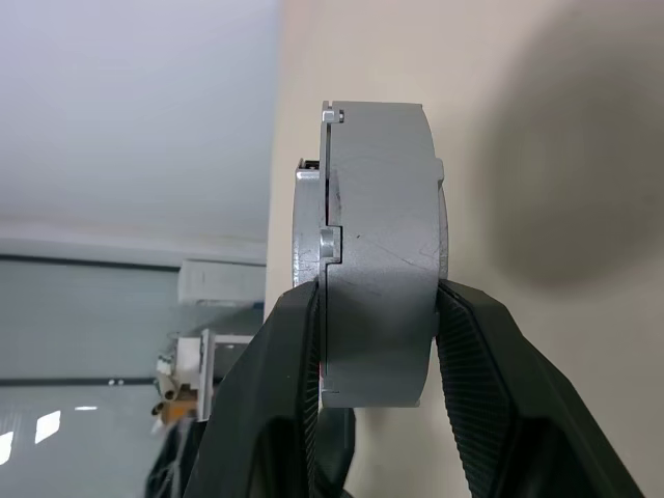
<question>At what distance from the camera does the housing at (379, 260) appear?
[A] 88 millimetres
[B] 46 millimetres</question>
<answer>[A] 88 millimetres</answer>
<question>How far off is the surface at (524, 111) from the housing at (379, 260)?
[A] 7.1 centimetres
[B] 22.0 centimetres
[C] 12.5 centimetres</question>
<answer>[C] 12.5 centimetres</answer>
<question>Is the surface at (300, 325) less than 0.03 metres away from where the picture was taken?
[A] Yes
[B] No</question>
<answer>[B] No</answer>
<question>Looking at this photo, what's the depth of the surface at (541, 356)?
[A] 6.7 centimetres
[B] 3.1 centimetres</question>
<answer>[A] 6.7 centimetres</answer>
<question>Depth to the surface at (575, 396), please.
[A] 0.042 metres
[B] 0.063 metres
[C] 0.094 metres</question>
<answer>[B] 0.063 metres</answer>
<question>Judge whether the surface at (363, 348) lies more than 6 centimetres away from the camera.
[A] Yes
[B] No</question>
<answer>[A] Yes</answer>
